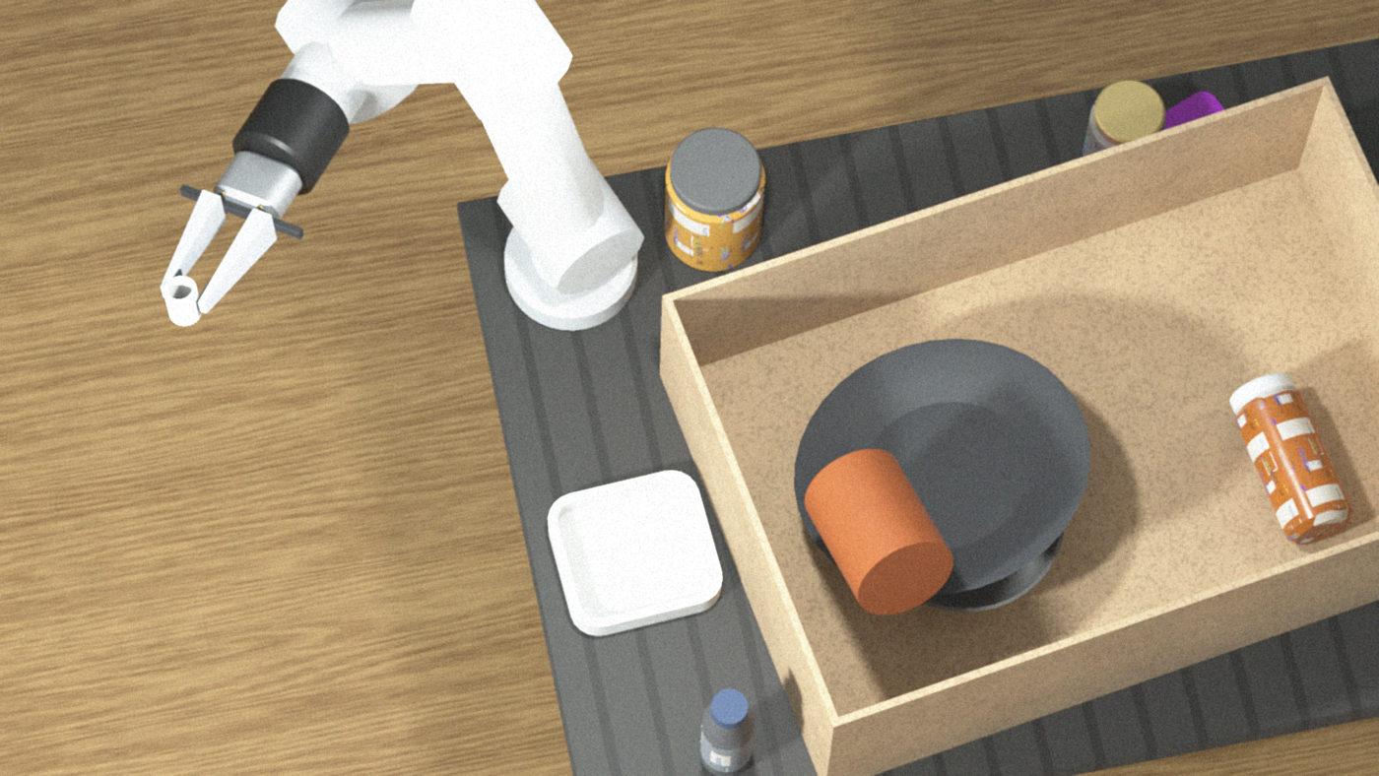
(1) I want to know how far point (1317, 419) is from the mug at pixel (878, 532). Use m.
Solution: Somewhere around 0.48 metres.
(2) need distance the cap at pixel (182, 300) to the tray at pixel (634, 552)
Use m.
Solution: I'd say 0.53 metres.
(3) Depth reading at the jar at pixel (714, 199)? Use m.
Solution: It's roughly 4.23 metres from the lens.
